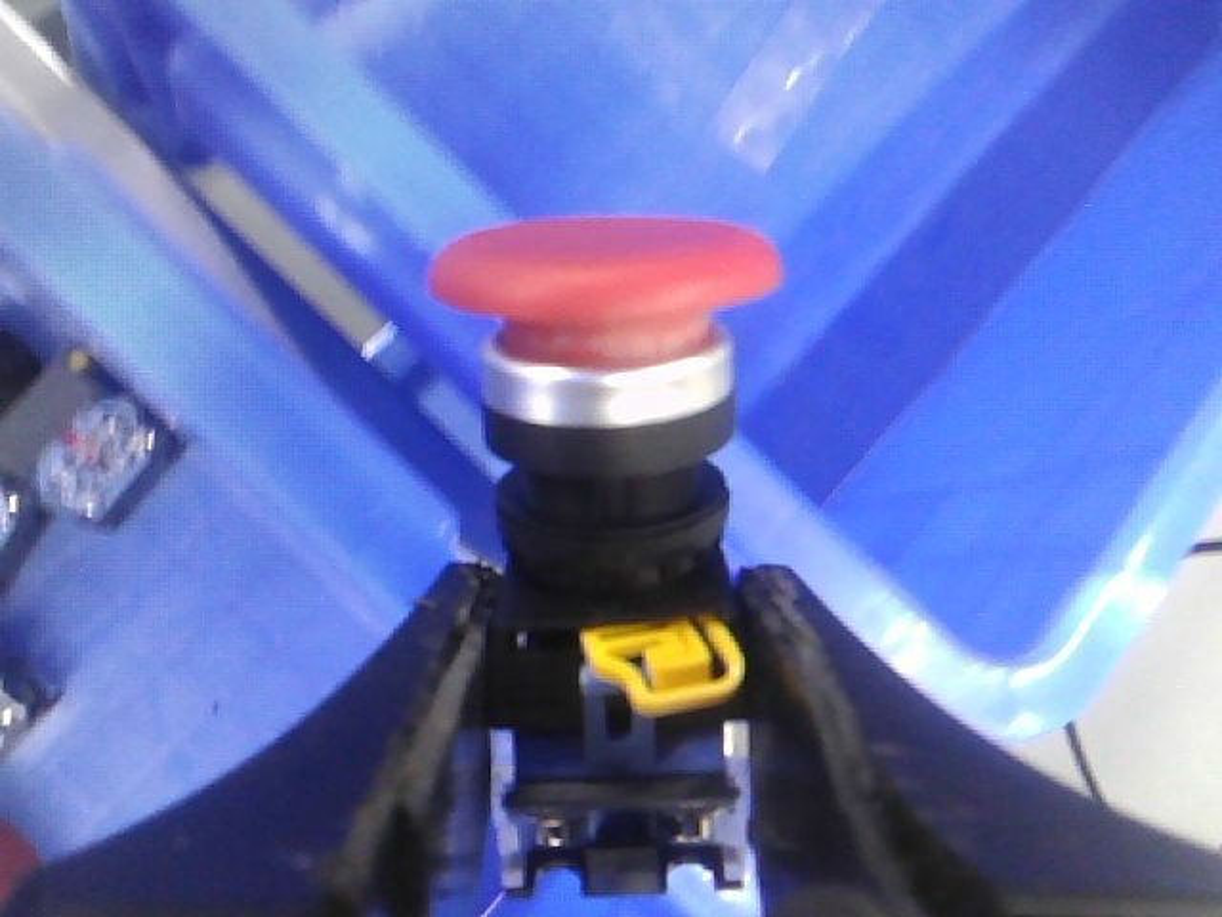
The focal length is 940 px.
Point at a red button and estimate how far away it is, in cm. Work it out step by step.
Position in the image: (592, 291)
Edge pixels: (432, 292), (770, 292)
Span in pixels = 770 - 432 = 338 px
Real span ≈ 3.7 cm
Depth = focal length × real span / span in pixels = 940 × 3.7 / 338 = 10.3 cm
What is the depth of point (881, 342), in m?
0.39
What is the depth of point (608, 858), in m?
0.10
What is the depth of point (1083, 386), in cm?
27.2
